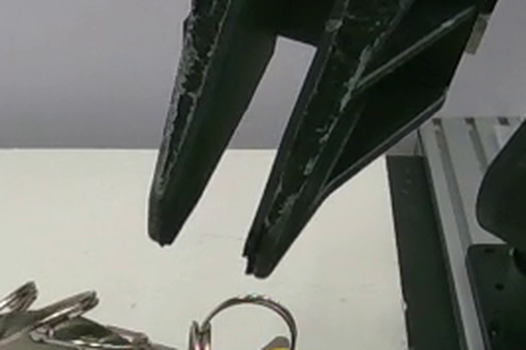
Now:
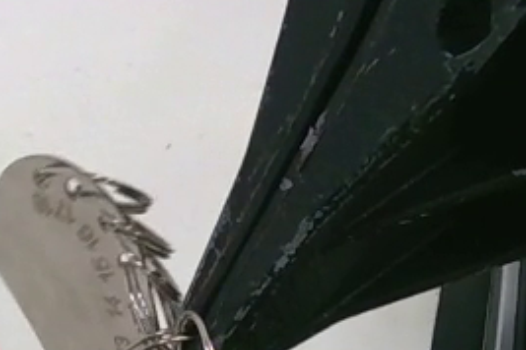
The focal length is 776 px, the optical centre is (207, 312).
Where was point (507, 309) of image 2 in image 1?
[474, 342]
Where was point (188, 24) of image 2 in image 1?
[127, 208]
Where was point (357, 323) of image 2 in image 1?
out of view
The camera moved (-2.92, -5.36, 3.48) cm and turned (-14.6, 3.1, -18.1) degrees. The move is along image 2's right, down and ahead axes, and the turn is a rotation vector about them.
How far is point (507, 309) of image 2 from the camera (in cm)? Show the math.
Same point in image 1: (474, 342)
Lens distortion: small
With the camera's turn undone = (474, 342) rotated by (14.6, -3.1, 18.1) degrees = (439, 222)
Parallax in y = 222 - 309 = -87 px
Pixels from centre = 222 - 312 = -90 px
Depth = (focal length * move down - pixels from centre * move ahead) / parallax = (776 * (-5.36) - (-90) * 3.48) / (-87) = (-4159.36 - (-313.2)) / (-87) = -3846.16 / (-87) = 44.2 cm
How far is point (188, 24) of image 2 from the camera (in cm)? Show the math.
Same point in image 1: (127, 208)
Lens distortion: small
With the camera's turn undone = (127, 208) rotated by (14.6, -3.1, 18.1) degrees = (149, -32)
Parallax in y = -32 - 24 = -56 px
Pixels from centre = -32 - 312 = -344 px
Depth = (focal length * move down - pixels from centre * move ahead) / parallax = (776 * (-5.36) - (-344) * 3.48) / (-56) = (-4159.36 - (-1197.12)) / (-56) = -2962.24 / (-56) = 52.9 cm
